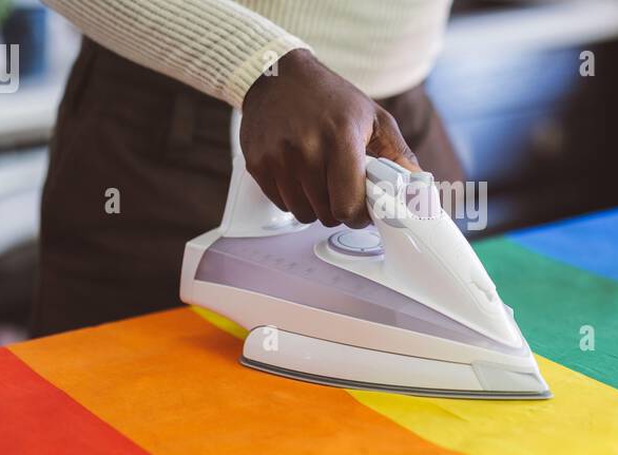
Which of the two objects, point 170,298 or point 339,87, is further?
point 170,298

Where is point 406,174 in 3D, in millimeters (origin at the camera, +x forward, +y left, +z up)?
(968, -65, 35)

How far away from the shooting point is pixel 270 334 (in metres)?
1.07

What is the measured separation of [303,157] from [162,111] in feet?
1.32

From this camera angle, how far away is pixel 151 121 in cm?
134

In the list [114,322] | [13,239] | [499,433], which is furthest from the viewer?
[13,239]

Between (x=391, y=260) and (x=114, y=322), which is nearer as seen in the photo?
(x=391, y=260)

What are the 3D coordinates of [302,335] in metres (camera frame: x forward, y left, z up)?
(1.06, 0.00, -0.08)

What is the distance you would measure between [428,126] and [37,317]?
1.43 feet

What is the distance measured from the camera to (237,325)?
1.16 metres

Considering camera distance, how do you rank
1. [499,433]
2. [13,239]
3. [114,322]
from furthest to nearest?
1. [13,239]
2. [114,322]
3. [499,433]

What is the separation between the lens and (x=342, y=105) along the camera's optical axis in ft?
3.15

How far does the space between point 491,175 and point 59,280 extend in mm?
1295

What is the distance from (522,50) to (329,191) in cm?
164

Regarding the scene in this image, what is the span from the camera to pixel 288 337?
1.06 m

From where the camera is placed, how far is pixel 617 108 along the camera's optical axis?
8.83 ft

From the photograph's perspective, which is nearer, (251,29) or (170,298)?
(251,29)

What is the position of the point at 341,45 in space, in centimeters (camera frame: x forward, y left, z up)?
(134, -3, 17)

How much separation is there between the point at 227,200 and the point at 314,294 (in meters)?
0.19

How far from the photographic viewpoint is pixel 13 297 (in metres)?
2.24

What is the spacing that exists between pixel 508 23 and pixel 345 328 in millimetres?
1567

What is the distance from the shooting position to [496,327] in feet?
3.24

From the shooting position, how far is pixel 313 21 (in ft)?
4.32
